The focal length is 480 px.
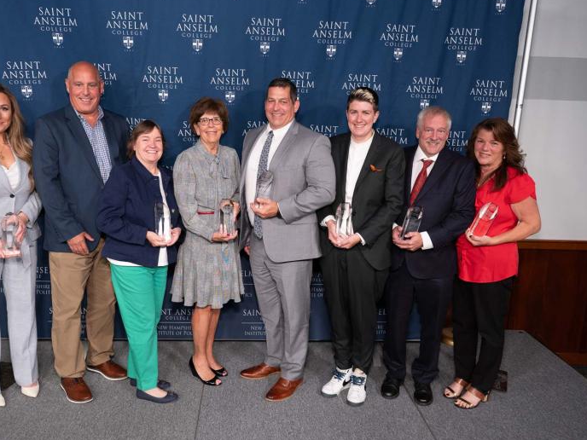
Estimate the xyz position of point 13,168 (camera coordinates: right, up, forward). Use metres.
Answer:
(-1.46, 0.27, 2.42)

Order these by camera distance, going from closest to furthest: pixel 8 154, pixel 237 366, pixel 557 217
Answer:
1. pixel 8 154
2. pixel 237 366
3. pixel 557 217

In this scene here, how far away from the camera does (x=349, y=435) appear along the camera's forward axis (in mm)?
2436

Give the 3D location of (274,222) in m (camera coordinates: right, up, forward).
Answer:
(-0.10, -0.02, 2.56)

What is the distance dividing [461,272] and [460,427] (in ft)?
2.65

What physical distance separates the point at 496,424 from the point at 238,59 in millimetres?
2611

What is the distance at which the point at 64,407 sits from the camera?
255 centimetres

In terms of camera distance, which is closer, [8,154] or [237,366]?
[8,154]

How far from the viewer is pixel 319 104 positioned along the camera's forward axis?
320cm

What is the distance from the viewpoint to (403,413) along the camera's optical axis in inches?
104

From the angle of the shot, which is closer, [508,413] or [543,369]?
[508,413]

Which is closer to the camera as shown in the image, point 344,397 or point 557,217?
point 344,397

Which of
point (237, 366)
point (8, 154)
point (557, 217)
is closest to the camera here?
point (8, 154)

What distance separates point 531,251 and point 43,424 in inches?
136

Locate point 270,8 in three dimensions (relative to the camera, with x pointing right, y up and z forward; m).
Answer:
(-0.15, 1.35, 3.06)

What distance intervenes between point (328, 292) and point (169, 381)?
1.10m

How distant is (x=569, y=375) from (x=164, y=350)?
2.64m

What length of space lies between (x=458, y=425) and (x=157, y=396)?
1.62 meters

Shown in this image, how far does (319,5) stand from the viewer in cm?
308

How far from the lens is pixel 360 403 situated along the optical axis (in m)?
2.68

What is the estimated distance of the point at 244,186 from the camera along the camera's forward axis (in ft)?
8.85

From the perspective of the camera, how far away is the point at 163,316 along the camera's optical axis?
11.1ft

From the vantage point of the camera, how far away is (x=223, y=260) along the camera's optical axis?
8.69ft
